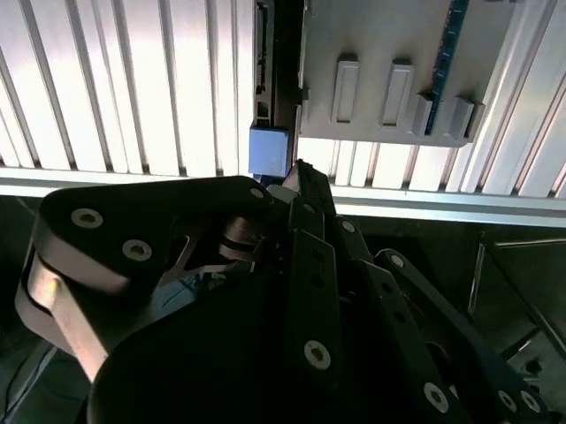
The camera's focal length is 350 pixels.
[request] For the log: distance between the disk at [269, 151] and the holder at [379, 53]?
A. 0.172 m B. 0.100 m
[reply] A.
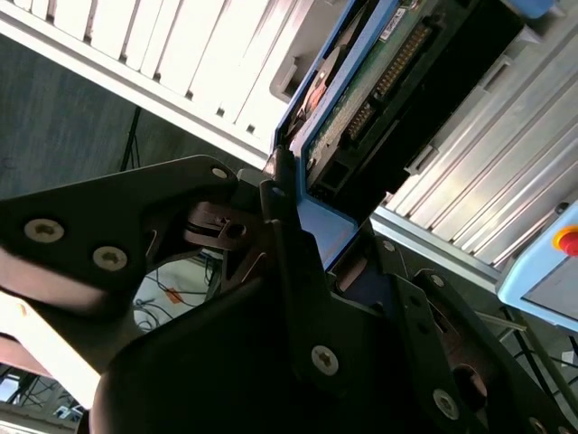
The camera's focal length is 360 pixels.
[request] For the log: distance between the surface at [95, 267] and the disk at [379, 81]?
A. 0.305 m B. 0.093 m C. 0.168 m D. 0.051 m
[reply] B.
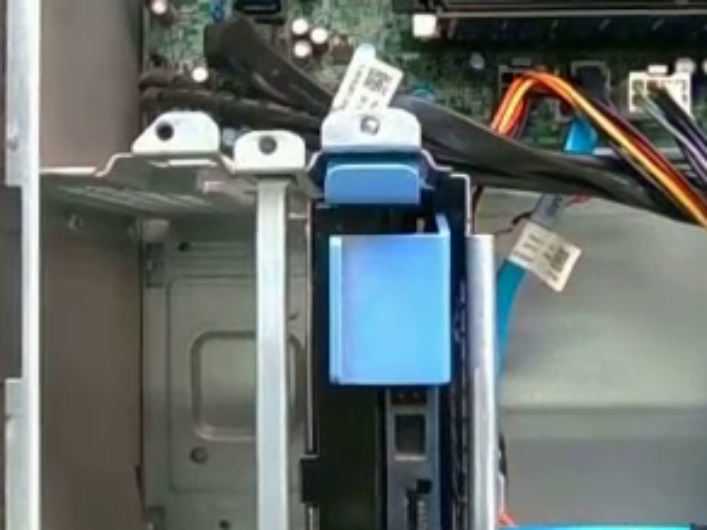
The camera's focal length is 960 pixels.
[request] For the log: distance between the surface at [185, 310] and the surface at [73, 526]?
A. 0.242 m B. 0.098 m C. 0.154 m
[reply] B.
